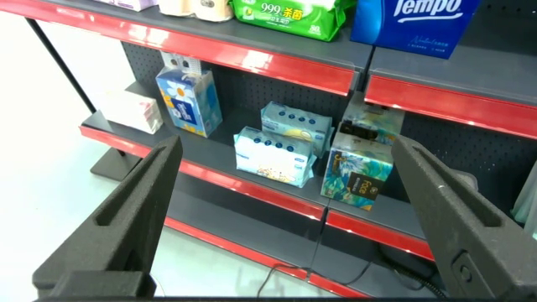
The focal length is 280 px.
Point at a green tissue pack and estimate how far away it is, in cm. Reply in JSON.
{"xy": [308, 18], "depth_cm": 44.8}
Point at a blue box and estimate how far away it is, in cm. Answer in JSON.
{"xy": [187, 88], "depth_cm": 72.9}
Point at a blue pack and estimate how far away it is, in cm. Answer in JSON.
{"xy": [418, 26], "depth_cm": 40.9}
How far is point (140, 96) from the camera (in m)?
0.844
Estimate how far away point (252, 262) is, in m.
1.068
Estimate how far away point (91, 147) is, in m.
1.530
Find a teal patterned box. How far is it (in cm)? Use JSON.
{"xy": [361, 160], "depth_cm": 57.6}
